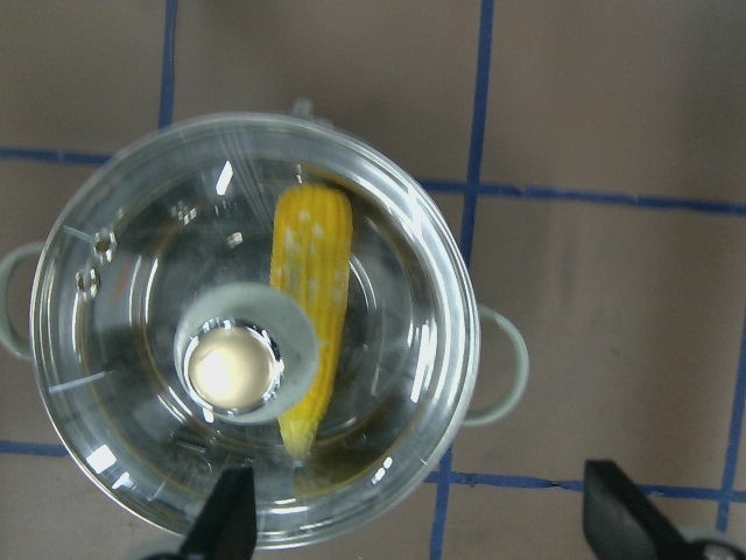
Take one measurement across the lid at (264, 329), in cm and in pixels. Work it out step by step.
True size ≈ 24.6 cm
Endpoints: (35, 288), (473, 368)
Apparent size = √((473 − 35)² + (368 − 288)²) = 445 px
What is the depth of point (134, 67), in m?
0.409
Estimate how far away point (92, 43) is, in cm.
40.7
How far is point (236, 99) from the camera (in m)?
0.413
